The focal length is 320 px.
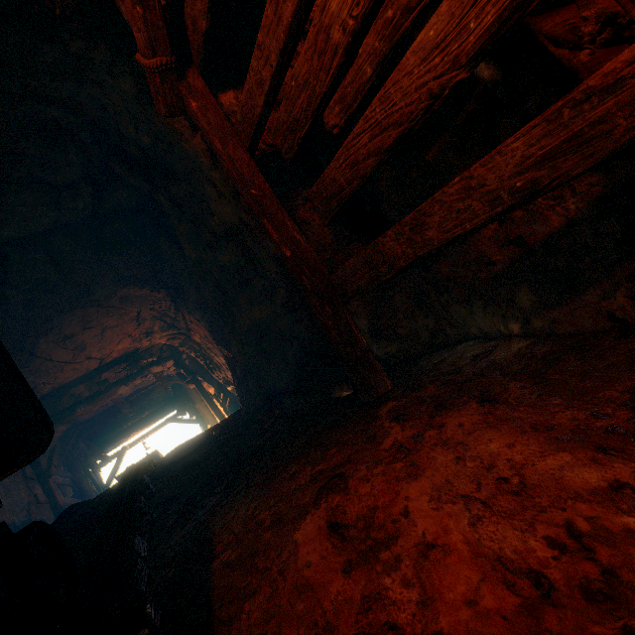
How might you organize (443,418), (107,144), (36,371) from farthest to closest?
(36,371) > (107,144) > (443,418)

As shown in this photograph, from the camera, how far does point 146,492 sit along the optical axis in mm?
2795

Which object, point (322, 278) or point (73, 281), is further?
point (73, 281)

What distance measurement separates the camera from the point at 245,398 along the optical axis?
18.1 feet

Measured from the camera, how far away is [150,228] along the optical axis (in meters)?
6.84

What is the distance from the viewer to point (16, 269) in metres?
5.70

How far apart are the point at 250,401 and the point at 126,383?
596 cm

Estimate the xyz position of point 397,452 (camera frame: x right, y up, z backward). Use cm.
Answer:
(37, -62, -146)

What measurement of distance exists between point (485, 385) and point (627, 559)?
3.02 ft

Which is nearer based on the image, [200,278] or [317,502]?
[317,502]

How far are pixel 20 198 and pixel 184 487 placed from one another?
4600 mm

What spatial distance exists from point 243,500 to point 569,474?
70.7 inches

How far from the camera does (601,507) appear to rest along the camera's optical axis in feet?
2.96

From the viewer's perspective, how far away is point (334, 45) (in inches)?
58.9

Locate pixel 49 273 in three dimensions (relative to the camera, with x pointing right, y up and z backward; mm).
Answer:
(-5111, 841, -6047)

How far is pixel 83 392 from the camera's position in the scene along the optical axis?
31.2 feet

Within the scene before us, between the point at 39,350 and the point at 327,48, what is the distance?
8.75 metres

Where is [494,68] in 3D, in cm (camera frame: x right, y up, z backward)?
(82, 116, -148)

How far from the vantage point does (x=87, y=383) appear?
30.8 ft

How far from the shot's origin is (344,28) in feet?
4.67

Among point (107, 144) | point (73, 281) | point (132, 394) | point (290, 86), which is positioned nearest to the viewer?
point (290, 86)

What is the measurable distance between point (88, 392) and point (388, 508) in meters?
11.2

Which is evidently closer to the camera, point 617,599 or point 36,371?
point 617,599
